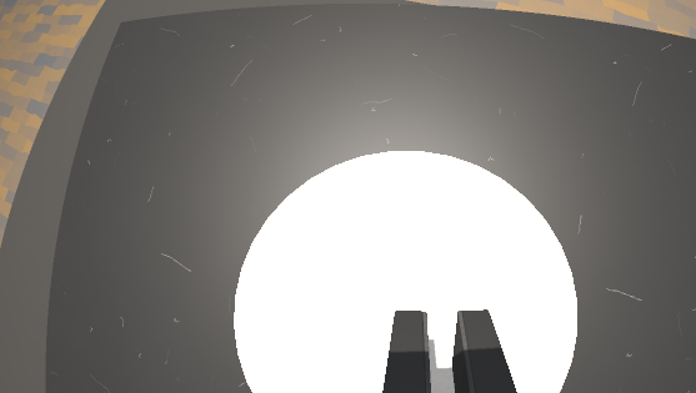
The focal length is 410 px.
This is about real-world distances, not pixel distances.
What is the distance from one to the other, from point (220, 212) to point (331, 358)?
9.0 cm

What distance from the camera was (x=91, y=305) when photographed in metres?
0.204

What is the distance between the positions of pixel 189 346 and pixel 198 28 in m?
0.189

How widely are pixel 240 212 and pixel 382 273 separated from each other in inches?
3.03

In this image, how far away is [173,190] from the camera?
0.211 m

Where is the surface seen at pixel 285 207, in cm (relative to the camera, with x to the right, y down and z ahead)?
(-2.8, 0.5, 18.2)

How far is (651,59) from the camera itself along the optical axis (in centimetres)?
18.2

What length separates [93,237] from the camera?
0.701 feet

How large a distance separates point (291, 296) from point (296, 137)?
79 millimetres

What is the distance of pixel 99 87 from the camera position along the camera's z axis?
0.240 meters

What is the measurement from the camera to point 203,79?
0.737 feet

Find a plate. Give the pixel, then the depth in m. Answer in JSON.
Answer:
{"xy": [385, 263], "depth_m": 0.179}

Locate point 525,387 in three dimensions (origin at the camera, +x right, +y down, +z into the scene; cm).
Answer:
(7.2, 8.3, 14.9)

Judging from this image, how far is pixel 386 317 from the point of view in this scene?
17.4 cm

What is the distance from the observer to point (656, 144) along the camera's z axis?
17.1 cm
